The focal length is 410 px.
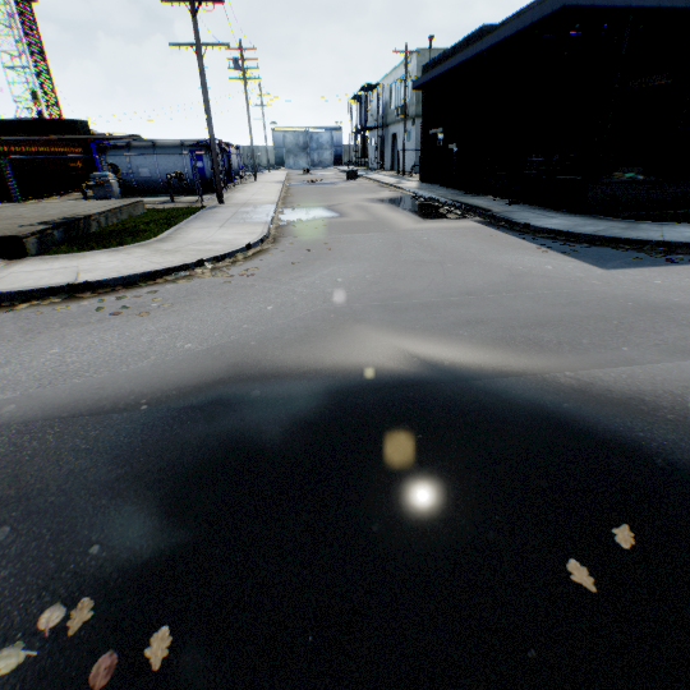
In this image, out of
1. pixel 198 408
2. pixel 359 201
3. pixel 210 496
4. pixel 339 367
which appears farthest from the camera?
pixel 359 201

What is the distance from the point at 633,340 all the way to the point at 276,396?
14.5 ft

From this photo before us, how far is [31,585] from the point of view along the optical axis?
2406 millimetres

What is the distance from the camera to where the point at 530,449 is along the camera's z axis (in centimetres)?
328

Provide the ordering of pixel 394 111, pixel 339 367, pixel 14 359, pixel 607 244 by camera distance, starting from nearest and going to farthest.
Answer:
pixel 339 367 < pixel 14 359 < pixel 607 244 < pixel 394 111

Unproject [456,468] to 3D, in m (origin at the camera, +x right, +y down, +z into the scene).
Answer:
(0.86, 0.94, 3.11)

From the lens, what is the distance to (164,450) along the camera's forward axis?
3446 mm

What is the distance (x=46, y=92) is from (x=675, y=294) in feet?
302

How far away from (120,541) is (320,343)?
10.2ft

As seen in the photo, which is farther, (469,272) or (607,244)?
(607,244)

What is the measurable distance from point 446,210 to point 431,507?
15.7m

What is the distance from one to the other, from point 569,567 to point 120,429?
11.9ft

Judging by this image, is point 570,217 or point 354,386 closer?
point 354,386

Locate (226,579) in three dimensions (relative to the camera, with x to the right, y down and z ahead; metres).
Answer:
(-0.67, 1.34, 2.38)

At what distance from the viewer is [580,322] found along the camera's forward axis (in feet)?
18.3

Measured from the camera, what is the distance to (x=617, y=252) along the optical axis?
30.2 ft

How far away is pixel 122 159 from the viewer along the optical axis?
24316 millimetres

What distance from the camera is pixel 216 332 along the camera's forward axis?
568 cm

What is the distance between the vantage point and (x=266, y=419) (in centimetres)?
378

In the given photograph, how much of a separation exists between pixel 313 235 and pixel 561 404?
964cm

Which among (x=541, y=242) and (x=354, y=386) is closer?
(x=354, y=386)

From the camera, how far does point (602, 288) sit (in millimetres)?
6907

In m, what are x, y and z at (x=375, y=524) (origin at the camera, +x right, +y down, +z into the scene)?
(0.20, 1.17, 2.68)
